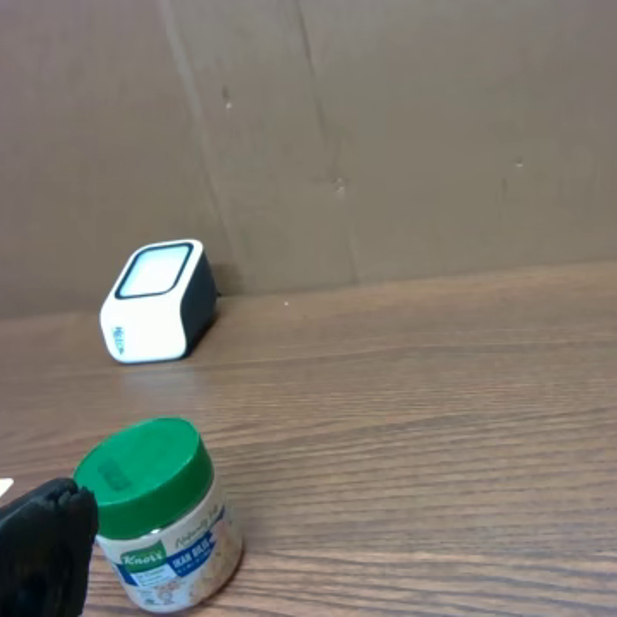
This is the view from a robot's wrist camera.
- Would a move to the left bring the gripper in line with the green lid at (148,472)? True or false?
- true
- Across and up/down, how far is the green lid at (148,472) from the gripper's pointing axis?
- 117 mm left, 119 mm down
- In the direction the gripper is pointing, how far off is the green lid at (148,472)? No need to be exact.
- about 145 mm
